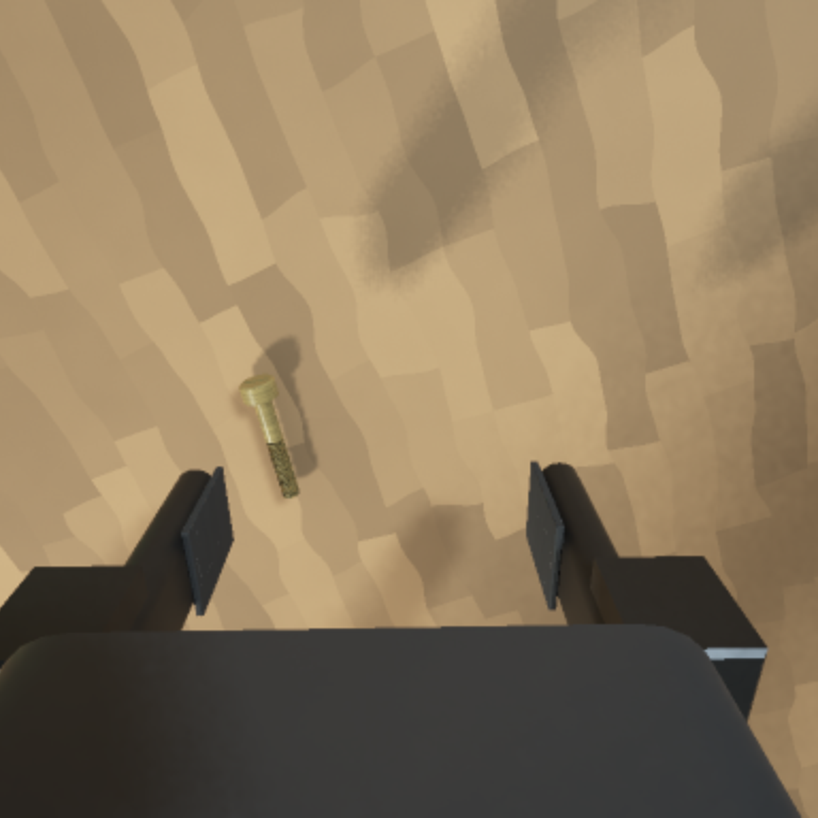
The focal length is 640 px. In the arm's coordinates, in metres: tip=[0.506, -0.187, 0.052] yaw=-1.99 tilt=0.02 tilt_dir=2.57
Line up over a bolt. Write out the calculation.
Bolt: at (260, 397)
Going straight down, the gripper lands at: (383, 420)
Error right in the image ≈ -0.037 m
Error up in the image ≈ 0.015 m
Image right, in the arm's axes = (cos(yaw), sin(yaw)) = (cos(-1.99), sin(-1.99)) = (-0.407, -0.913)
Image up, in the arm's axes = (-sin(yaw), cos(yaw)) = (0.913, -0.407)
Move = error right × image right + error up × image up = -0.037 × (-0.407, -0.913) + 0.015 × (0.913, -0.407) = (0.029, 0.028) m
New position = tip + move = (0.506, -0.187) + (0.029, 0.028) = (0.535, -0.159) m
Length of the move = √(0.029² + 0.028²) = 0.040 m
Lined up already (within 0.02 m)? 0.040 ≥ 0.02, so no
